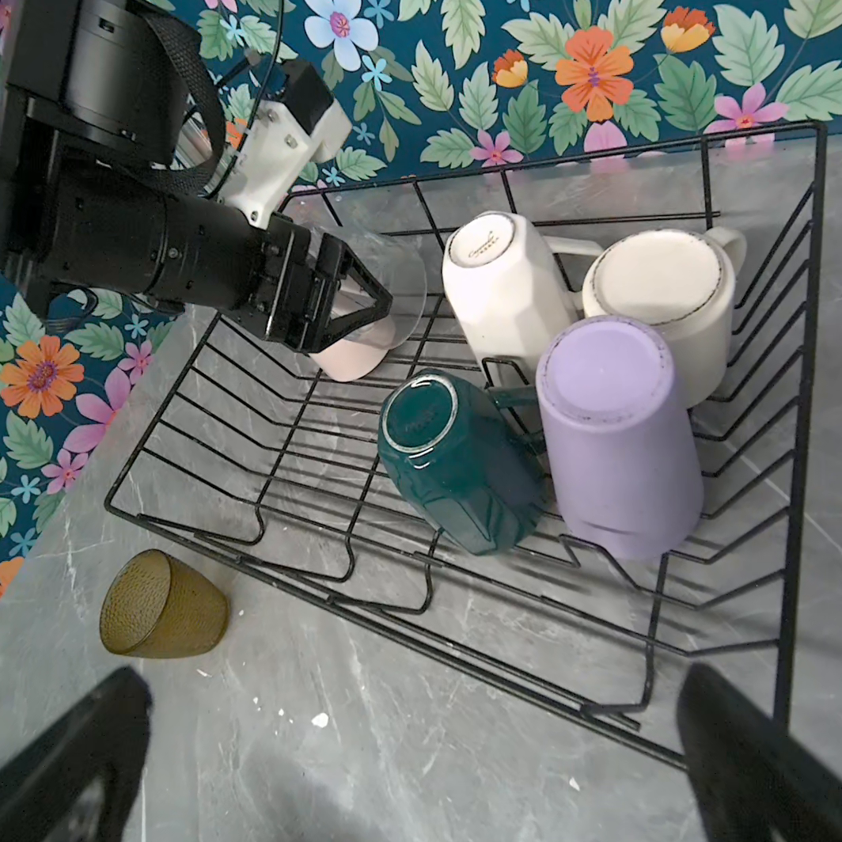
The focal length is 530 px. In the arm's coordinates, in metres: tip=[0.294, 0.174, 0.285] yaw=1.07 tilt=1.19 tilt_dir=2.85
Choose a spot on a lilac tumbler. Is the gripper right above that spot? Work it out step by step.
Lilac tumbler: at (627, 477)
Going straight down, the gripper lands at: (629, 802)
Offset right in the image ≈ 0.045 m
Offset up in the image ≈ 0.111 m
Image right, in the arm's axes = (cos(yaw), sin(yaw)) = (cos(1.07), sin(1.07)) = (0.480, 0.877)
Image up, in the arm's axes = (-sin(yaw), cos(yaw)) = (-0.877, 0.480)
Move = offset right · image right + offset up · image up = 0.045 · (0.480, 0.877) + 0.111 · (-0.877, 0.480) = (-0.076, 0.093) m
Goal = tip + move = (0.294, 0.174) + (-0.076, 0.093) = (0.218, 0.267) m
Distance to move = √((-0.076)² + 0.093²) = 0.120 m
Lined up (within 0.02 m)? 0.120 ≥ 0.02, so no
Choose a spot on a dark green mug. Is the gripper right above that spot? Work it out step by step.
Dark green mug: at (459, 460)
Going straight down, the gripper lands at: (629, 802)
Offset right in the image ≈ -0.035 m
Offset up in the image ≈ 0.134 m
Image right, in the arm's axes = (cos(yaw), sin(yaw)) = (cos(1.07), sin(1.07)) = (0.480, 0.877)
Image up, in the arm's axes = (-sin(yaw), cos(yaw)) = (-0.877, 0.480)
Move = offset right · image right + offset up · image up = -0.035 · (0.480, 0.877) + 0.134 · (-0.877, 0.480) = (-0.134, 0.034) m
Goal = tip + move = (0.294, 0.174) + (-0.134, 0.034) = (0.160, 0.208) m
Distance to move = √((-0.134)² + 0.034²) = 0.138 m
Lined up (within 0.02 m)? 0.138 ≥ 0.02, so no
